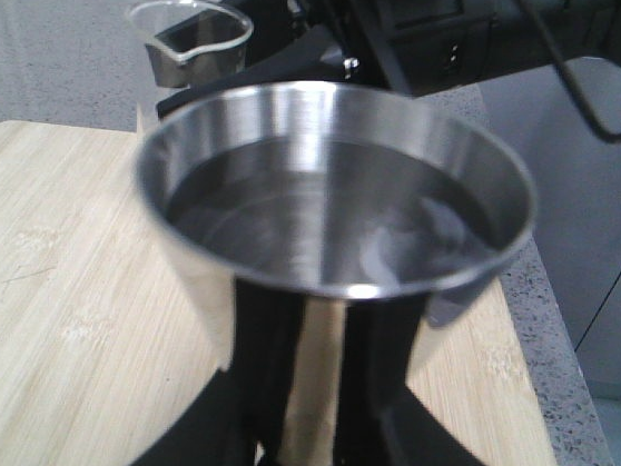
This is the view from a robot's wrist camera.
### please estimate depth for point (35, 247)
Answer in a sentence.
I'd say 9.6 inches.

### Range to point (46, 387)? Tell me briefly.
Depth: 7.5 inches.

### Depth order question: does point (41, 331) come after point (384, 269) going away from the camera?
yes

### camera to point (178, 47) distance pls
Tell me briefly.
Approximately 8.9 inches.

### Is point (486, 439) out past 12 inches from the camera?
no

### Checking: how far is point (194, 15) from my camera right now? Answer in a sentence.
It's roughly 8.9 inches from the lens.

